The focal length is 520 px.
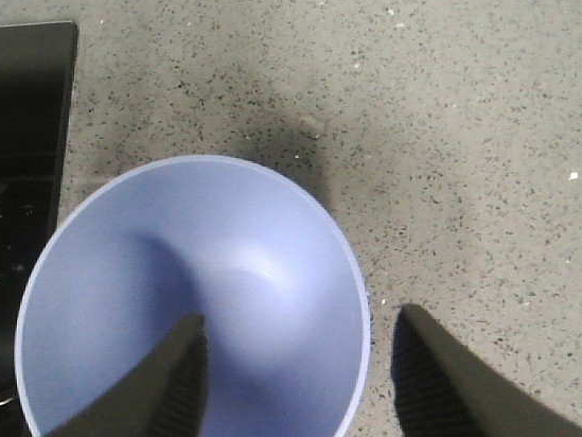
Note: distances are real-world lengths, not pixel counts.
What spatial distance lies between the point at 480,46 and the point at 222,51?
159 millimetres

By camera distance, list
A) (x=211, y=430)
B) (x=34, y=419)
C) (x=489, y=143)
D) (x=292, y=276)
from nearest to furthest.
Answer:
(x=34, y=419) → (x=211, y=430) → (x=292, y=276) → (x=489, y=143)

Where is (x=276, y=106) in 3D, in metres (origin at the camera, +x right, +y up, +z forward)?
(-0.009, 0.068, 0.315)

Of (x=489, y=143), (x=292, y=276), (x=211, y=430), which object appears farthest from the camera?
(x=489, y=143)

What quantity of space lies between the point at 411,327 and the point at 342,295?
0.408 feet

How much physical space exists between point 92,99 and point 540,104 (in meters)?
0.271

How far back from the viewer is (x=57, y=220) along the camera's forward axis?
1.035 feet

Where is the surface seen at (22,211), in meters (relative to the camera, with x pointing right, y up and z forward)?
(-0.160, 0.004, 0.317)

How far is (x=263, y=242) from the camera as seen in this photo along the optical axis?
27.0 centimetres

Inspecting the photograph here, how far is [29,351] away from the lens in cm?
23.0

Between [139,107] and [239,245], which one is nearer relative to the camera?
[239,245]

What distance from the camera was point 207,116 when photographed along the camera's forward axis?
320 millimetres

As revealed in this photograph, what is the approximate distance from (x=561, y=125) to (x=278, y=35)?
17.6cm

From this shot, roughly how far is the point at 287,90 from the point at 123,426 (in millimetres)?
267

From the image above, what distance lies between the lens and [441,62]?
1.008 feet

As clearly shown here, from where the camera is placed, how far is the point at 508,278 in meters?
0.272

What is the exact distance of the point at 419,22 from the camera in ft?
1.036

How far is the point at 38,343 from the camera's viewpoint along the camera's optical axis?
0.772ft

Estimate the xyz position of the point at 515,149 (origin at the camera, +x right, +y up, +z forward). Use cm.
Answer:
(12.6, 3.9, 28.9)

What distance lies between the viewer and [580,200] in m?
0.277

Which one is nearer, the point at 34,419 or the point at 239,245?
the point at 34,419

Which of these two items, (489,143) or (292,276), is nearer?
(292,276)
